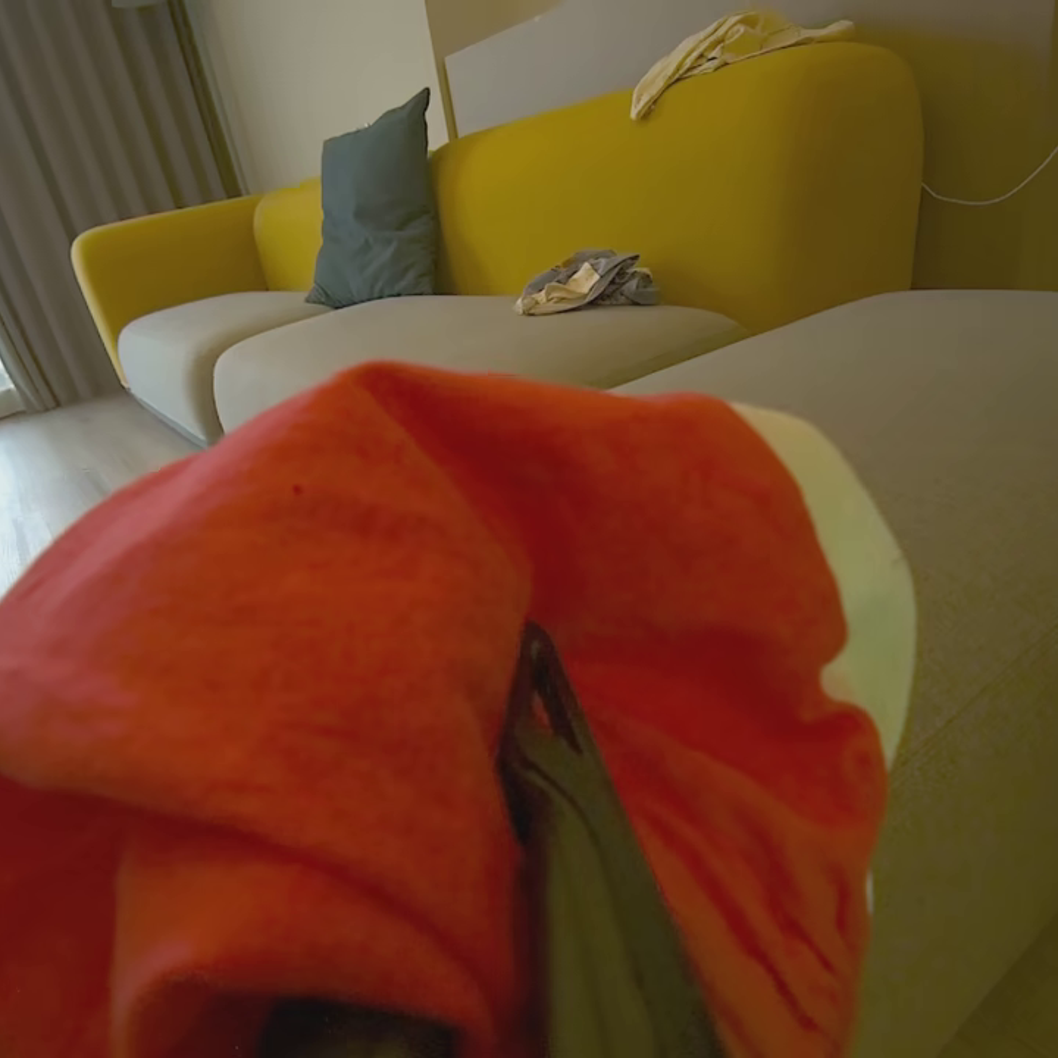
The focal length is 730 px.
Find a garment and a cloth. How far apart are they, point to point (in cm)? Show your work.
Garment: at (601, 276), depth ≈ 108.5 cm
Cloth: at (726, 49), depth ≈ 109.7 cm
Offset in the image plane ≈ 40.7 cm
Depth offset = 109.7 - 108.5 = 1.2 cm
Straight-line distance = sqrt(offset in the image plane^2 + depth offset^2) = sqrt(40.7^2 + 1.2^2) = 40.7 cm
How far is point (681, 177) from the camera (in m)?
1.104
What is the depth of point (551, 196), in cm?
133.8
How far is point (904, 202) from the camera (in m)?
1.034
